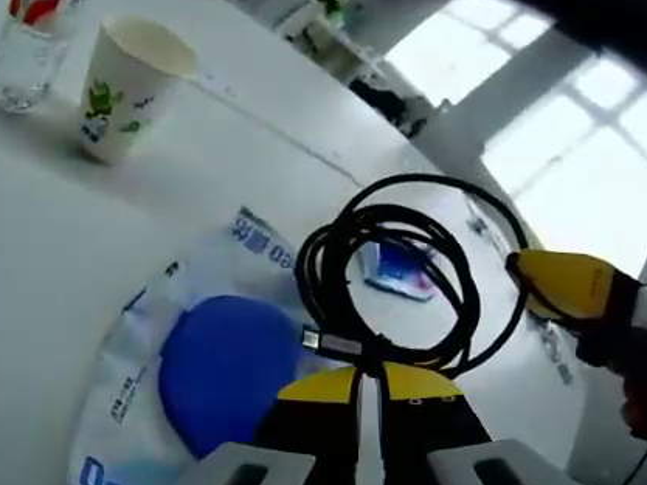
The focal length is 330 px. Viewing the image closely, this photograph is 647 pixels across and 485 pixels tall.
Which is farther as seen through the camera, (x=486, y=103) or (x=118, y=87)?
(x=486, y=103)

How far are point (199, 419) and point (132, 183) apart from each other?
152 millimetres

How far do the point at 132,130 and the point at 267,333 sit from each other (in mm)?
150

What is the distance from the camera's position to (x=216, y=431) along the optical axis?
12.8cm

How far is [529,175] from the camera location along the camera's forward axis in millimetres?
2187

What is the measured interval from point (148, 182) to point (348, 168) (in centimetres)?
34.7

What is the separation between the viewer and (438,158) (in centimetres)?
150.8

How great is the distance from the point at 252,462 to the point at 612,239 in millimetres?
2499

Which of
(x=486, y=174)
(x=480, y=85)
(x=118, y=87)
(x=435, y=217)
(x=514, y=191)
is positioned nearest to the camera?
(x=118, y=87)

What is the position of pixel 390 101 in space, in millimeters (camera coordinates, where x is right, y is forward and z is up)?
(518, 2426, 1130)

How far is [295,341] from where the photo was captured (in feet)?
0.659

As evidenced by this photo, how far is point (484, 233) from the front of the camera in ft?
3.837

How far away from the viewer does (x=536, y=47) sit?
2323 millimetres

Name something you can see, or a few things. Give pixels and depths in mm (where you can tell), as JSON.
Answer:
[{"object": "coiled black cable", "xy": [393, 282]}, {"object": "wipes pack", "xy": [180, 381], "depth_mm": 133}]

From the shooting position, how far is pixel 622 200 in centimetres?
158.3

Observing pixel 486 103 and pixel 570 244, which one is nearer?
pixel 570 244

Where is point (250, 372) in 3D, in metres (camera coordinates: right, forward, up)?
(-0.040, 0.164, -0.069)

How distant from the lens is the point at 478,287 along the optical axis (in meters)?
0.633
